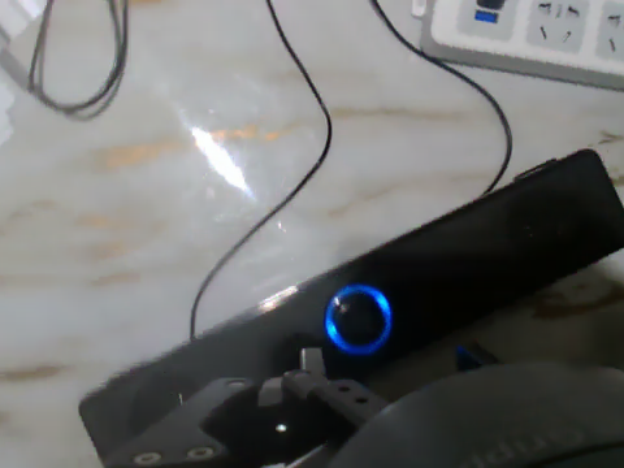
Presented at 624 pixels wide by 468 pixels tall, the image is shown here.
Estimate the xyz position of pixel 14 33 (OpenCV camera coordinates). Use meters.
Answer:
(-0.177, -0.120, 0.348)

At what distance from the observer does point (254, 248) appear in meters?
0.352

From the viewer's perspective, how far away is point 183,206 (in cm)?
35.1

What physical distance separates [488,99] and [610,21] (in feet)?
0.241

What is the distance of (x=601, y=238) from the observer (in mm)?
298

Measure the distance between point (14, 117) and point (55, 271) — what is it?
9.5 centimetres

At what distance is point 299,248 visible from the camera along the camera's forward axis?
0.352 m

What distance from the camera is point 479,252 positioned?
0.964 ft

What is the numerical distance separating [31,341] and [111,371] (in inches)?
1.99

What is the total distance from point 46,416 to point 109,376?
0.148 feet

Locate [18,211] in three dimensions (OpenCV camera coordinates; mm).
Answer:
(-175, -14, 348)

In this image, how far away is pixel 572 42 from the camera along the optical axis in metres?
0.328

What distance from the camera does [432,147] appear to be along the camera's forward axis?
35.5cm

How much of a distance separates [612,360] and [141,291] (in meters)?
0.285

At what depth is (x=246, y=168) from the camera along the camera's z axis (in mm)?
352

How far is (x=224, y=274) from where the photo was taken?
35.1 cm

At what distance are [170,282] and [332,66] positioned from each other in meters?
0.161

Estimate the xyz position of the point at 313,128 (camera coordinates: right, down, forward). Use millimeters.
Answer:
(1, -64, 353)
